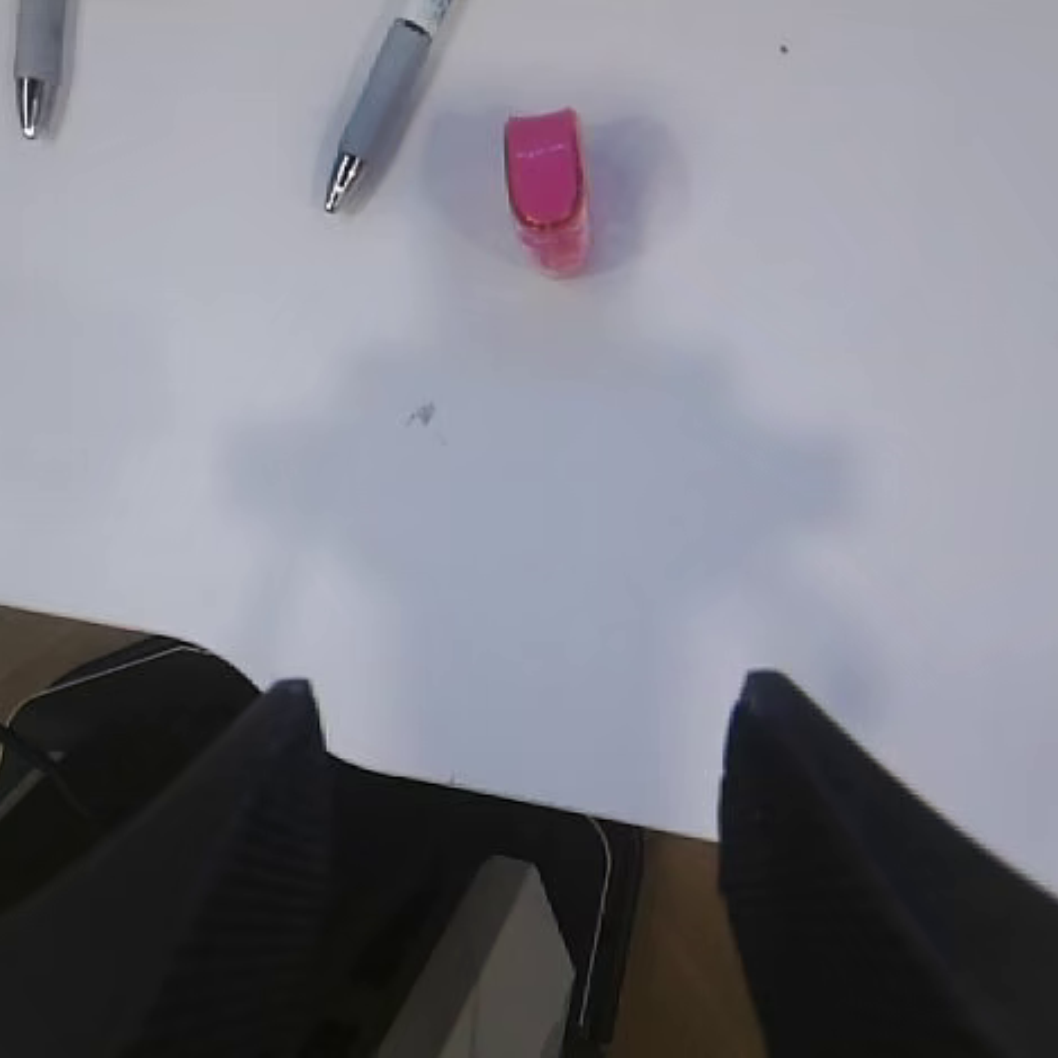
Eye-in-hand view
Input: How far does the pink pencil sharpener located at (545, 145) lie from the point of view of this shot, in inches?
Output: Somewhere near 10.8 inches.
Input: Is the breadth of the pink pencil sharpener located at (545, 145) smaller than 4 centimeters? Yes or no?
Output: yes
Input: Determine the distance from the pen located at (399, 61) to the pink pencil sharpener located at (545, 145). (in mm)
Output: It comes to 59 millimeters.
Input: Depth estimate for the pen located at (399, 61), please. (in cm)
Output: Looks like 30.5 centimeters.
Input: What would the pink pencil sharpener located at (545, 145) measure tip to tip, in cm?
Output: 4.1 centimeters or so.
